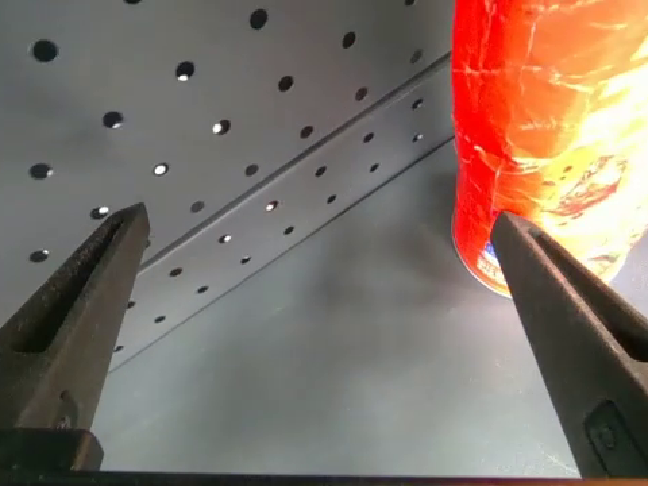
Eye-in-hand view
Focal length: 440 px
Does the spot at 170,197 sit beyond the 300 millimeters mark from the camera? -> no
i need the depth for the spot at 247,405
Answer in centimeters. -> Roughly 18.9 centimeters.
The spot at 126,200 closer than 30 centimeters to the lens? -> yes
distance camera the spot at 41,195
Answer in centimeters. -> That's 12.2 centimeters.
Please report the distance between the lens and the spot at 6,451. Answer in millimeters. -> Maybe 57 millimeters.
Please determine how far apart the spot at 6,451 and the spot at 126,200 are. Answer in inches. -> It's about 3.8 inches.
